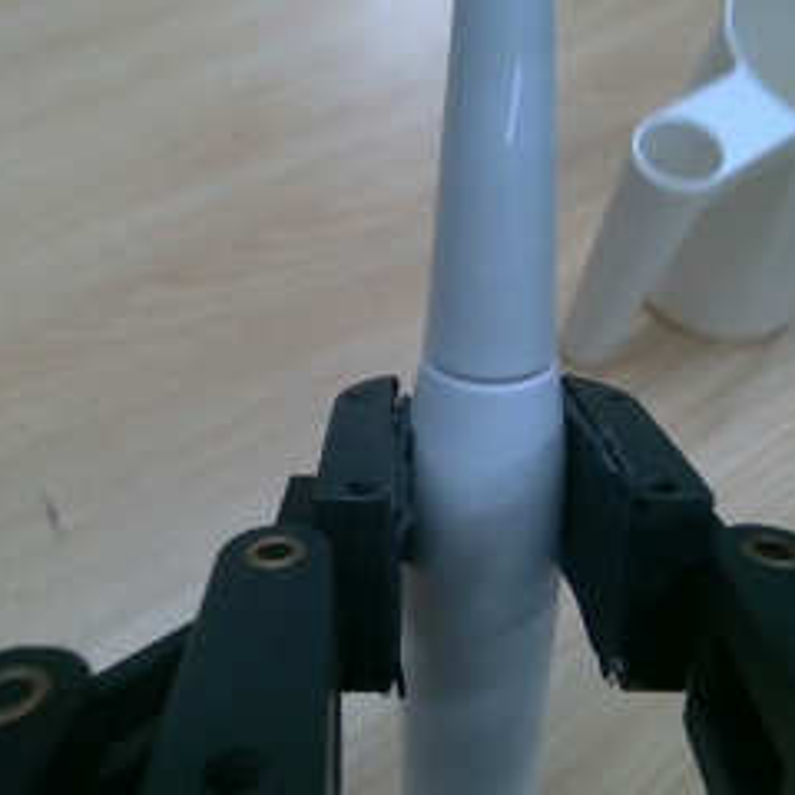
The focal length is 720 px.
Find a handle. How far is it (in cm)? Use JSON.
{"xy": [727, 124], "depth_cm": 16.5}
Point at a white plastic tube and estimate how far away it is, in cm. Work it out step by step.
Location: (488, 435)
Endpoints: (415, 395), (557, 400)
Size in pixels = √((557 - 415)² + (400 - 395)²) = 142 px
True size ≈ 1.8 cm
Depth = focal length × true size / size in pixels = 720 × 1.8 / 142 = 9.1 cm
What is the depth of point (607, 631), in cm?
8.2
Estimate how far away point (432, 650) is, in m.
0.106
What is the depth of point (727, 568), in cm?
6.8
